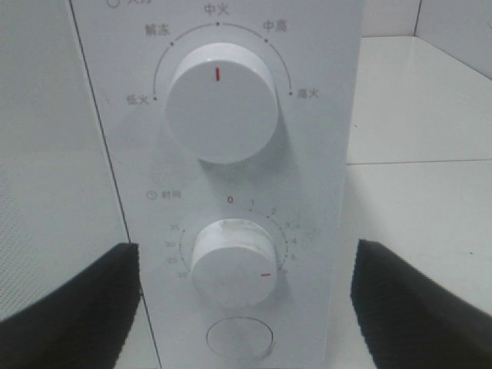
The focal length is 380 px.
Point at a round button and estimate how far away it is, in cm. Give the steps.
Pixel: (221, 107)
Edges: (222, 43), (222, 163)
Size in the image = 163 - 43 = 120 px
Physical size ≈ 4.1 cm
Distance from the camera = focal length × physical size / size in the image = 380 × 4.1 / 120 = 13.0 cm
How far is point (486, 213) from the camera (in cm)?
37.2
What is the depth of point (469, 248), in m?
0.33
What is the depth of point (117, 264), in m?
0.10
